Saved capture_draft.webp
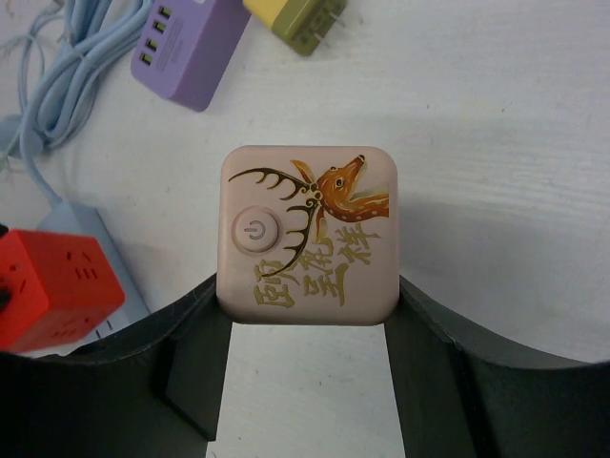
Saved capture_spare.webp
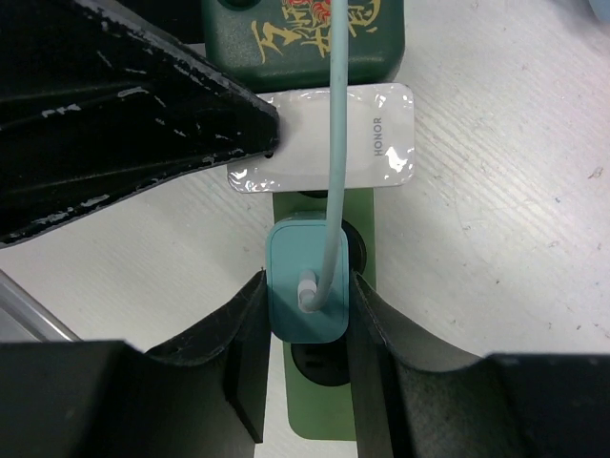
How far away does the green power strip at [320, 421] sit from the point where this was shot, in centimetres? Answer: 16.9 cm
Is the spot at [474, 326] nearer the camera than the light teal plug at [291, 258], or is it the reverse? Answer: The light teal plug at [291, 258]
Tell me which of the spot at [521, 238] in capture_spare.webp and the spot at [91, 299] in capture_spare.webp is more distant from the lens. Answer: The spot at [91, 299] in capture_spare.webp
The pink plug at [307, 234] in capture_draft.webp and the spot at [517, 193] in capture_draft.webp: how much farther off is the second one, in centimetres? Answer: 6.3 cm
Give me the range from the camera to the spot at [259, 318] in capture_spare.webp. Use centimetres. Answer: 9.6 cm
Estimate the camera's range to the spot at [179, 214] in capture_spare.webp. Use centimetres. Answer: 21.5 cm
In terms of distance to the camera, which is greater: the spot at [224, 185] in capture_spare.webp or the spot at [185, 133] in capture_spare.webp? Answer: The spot at [224, 185] in capture_spare.webp
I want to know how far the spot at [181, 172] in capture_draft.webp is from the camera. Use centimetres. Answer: 27.0 cm
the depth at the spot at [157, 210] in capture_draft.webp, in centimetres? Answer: 28.2 cm
